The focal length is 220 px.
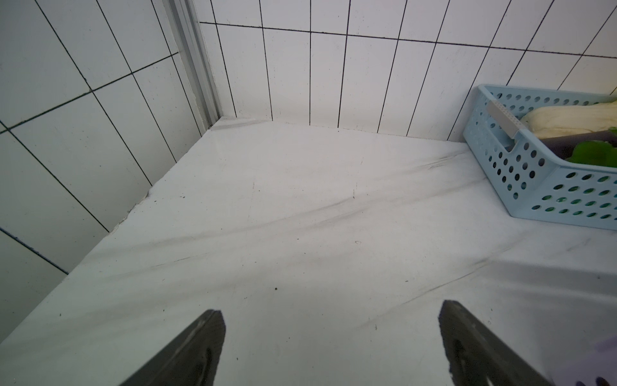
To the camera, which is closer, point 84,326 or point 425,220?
point 84,326

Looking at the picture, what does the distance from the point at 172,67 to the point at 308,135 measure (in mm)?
235

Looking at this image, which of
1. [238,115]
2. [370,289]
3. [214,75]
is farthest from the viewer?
[238,115]

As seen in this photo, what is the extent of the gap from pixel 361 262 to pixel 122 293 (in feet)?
0.711

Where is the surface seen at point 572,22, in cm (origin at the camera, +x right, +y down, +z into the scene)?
(33.3, -21.2, 28.5)

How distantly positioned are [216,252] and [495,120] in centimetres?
37.9

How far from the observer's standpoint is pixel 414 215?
0.262 meters

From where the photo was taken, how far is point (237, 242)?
8.97 inches

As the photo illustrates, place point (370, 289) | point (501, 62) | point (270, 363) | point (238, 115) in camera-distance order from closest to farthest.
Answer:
point (270, 363) → point (370, 289) → point (501, 62) → point (238, 115)

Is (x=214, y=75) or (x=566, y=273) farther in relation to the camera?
(x=214, y=75)

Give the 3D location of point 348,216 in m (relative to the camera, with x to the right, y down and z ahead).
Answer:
(0.034, 0.025, 0.257)

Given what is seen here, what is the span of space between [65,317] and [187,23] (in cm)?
37.0

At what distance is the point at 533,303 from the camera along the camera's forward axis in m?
0.196

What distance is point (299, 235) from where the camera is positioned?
23.6cm

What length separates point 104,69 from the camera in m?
0.254

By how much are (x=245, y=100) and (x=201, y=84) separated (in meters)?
0.075

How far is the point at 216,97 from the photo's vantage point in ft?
1.340

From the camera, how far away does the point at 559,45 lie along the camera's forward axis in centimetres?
30.1

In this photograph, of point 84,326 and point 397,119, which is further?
point 397,119

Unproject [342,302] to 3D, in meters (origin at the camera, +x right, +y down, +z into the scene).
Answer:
(0.020, 0.089, 0.191)

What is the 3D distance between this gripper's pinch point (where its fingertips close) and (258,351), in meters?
0.103

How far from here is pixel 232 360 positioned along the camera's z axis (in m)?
0.160

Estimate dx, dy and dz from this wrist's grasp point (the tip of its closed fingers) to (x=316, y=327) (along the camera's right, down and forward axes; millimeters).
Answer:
(-3, 51, 81)

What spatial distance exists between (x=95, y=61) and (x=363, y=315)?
1.246 feet

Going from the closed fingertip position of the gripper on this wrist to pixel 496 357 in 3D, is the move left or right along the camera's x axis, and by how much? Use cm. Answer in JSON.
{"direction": "right", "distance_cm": 5.2}

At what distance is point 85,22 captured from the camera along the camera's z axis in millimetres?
234

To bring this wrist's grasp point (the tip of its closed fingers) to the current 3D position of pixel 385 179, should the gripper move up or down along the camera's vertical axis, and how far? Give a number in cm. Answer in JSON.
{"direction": "up", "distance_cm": 7.0}
